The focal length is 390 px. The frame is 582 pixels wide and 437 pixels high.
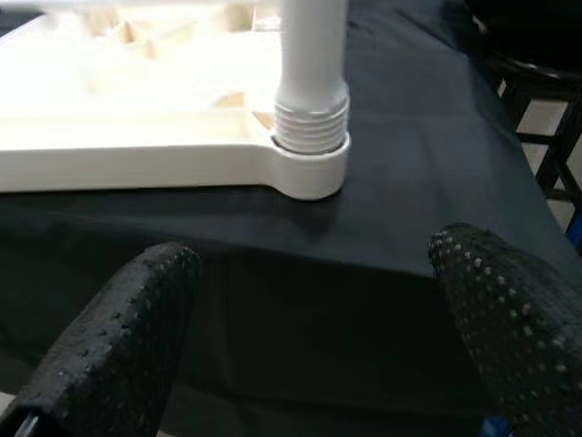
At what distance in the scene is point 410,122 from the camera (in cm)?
32.4

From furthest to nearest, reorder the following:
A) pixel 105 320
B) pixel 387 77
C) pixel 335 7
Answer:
1. pixel 387 77
2. pixel 335 7
3. pixel 105 320

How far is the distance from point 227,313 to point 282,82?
0.168 m

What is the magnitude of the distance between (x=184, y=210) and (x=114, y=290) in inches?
7.41

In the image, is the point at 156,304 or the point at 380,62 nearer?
the point at 156,304

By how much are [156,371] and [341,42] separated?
0.677 feet

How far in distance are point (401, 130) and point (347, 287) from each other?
0.481 feet

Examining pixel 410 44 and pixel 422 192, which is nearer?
pixel 422 192

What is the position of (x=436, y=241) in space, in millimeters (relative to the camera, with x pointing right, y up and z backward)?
(38, -6, -100)

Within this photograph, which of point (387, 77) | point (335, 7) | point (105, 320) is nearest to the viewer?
point (105, 320)

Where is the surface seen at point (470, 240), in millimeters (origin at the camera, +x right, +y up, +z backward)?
(40, -5, -86)

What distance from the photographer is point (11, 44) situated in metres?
0.409

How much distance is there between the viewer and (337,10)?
20.9 centimetres

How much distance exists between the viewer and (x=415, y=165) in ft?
0.916

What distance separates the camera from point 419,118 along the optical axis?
1.082ft

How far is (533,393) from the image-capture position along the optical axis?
6.5 centimetres

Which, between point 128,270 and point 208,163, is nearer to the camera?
point 128,270

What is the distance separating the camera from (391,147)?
11.69 inches

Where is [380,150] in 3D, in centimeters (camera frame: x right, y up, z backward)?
(6.8, 5.2, -29.4)

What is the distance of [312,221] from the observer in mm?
244

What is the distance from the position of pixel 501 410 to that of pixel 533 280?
2.7cm

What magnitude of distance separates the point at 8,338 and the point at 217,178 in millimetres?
307

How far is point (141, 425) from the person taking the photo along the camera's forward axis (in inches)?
2.56
